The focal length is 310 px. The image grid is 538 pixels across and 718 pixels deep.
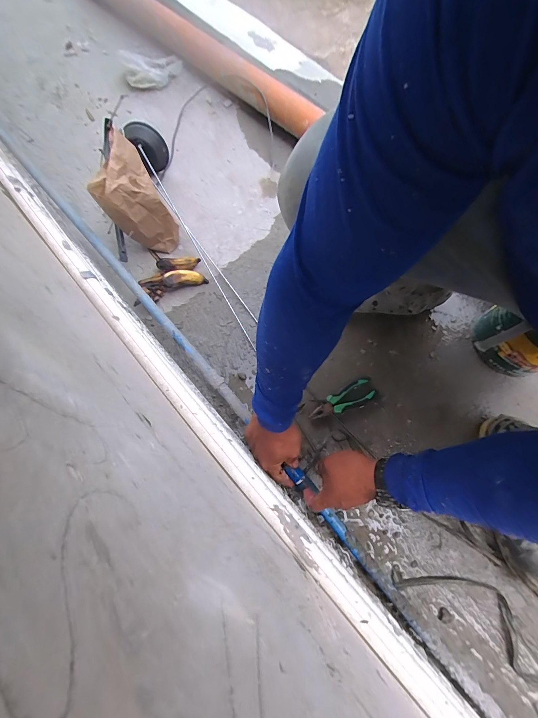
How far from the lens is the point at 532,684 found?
0.502 m

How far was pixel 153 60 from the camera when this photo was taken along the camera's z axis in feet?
2.579

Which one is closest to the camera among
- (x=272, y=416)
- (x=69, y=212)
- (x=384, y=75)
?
(x=384, y=75)

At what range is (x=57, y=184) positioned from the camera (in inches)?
29.89

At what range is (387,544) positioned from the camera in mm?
577

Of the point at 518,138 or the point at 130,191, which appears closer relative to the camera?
the point at 518,138

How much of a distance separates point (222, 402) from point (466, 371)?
0.533 metres

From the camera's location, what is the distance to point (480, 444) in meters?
0.363

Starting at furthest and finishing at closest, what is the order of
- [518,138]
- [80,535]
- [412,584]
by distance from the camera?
1. [412,584]
2. [518,138]
3. [80,535]

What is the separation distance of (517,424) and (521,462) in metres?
0.319

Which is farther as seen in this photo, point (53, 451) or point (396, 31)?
point (396, 31)

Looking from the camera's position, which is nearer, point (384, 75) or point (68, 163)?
point (384, 75)

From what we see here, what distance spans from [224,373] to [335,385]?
0.243 metres

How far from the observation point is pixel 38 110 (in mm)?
780

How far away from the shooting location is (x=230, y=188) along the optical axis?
0.813 metres

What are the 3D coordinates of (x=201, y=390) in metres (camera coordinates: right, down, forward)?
(-0.144, 0.066, 0.665)

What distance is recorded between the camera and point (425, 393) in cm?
66.3

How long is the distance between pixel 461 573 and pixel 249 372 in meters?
0.538

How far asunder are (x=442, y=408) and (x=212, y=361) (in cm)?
49.6

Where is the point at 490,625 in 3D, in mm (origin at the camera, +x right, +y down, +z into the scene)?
(380, 456, 534)

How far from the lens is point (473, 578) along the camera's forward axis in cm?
55.6

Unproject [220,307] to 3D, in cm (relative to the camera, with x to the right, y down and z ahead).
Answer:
(-11.3, -11.8, 71.9)

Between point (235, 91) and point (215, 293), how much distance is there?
2.084 feet
